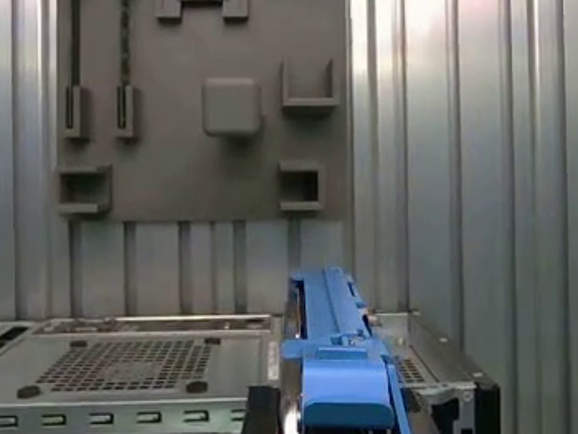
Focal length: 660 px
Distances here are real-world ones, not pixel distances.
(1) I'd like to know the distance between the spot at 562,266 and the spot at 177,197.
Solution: Approx. 28.8 centimeters.
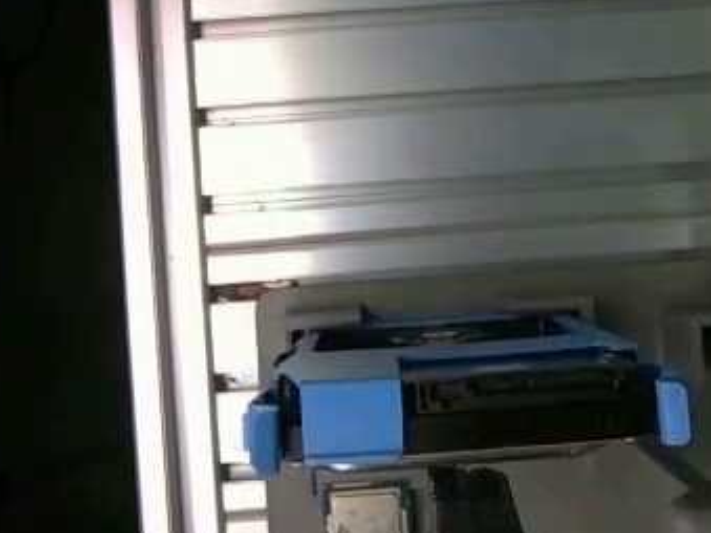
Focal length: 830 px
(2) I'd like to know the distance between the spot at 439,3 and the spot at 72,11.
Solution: Approx. 98.8 centimeters.
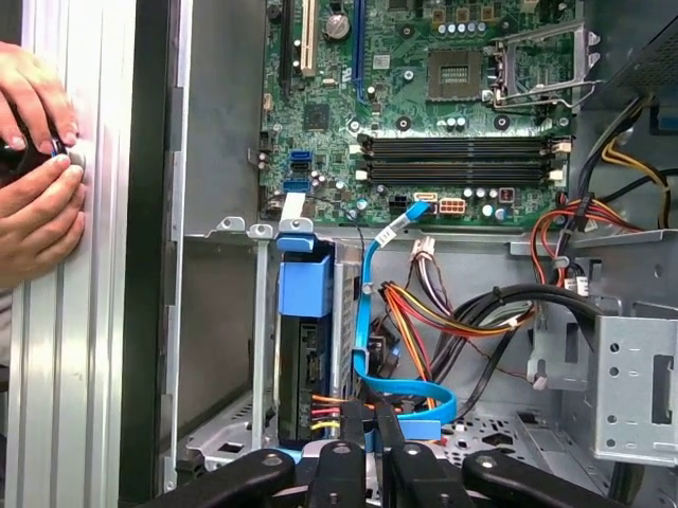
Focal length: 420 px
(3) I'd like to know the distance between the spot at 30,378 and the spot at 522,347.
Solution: Approx. 46.9 centimeters.
